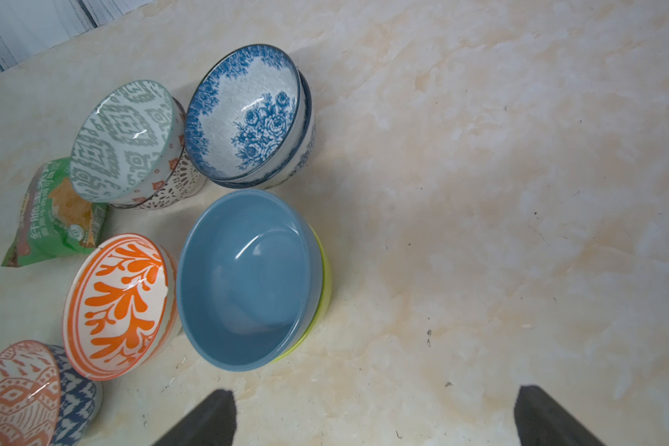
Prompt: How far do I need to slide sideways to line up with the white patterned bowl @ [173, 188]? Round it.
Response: About 0.19 m to the left.

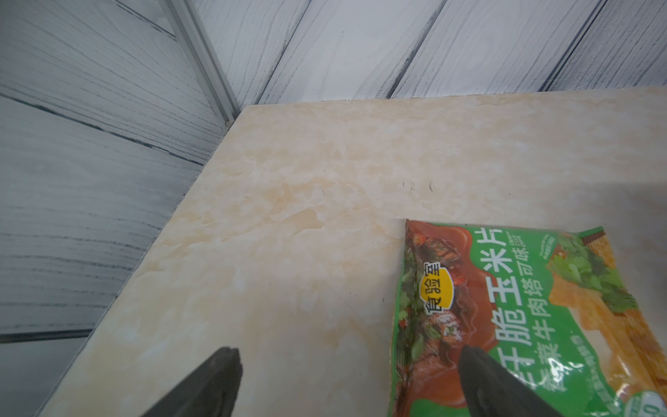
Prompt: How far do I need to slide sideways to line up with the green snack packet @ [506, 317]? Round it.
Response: About 0.09 m to the right.

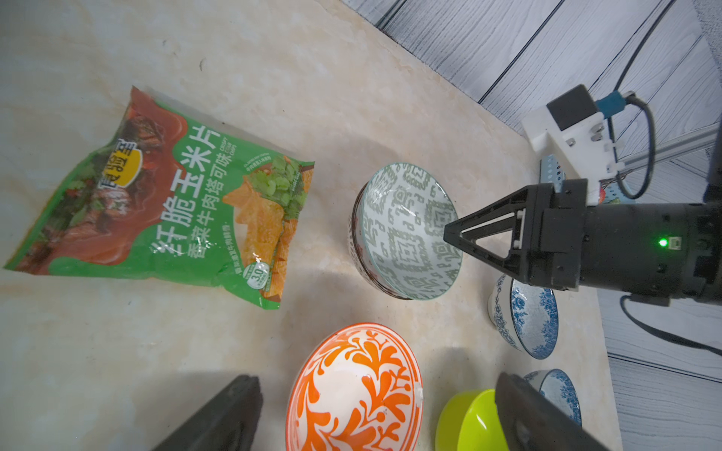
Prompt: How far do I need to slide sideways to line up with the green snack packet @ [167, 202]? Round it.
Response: About 0.13 m to the left.

